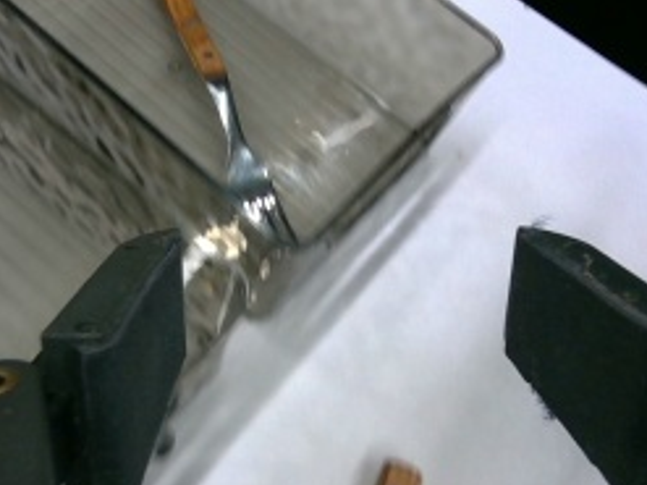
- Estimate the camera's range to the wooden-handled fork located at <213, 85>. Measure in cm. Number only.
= 29.2
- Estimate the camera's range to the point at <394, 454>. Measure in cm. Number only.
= 24.0
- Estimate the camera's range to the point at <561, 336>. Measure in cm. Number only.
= 8.7
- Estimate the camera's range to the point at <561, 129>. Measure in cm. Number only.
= 35.6
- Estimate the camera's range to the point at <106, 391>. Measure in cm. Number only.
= 6.7
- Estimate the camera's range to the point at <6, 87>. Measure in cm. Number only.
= 19.2
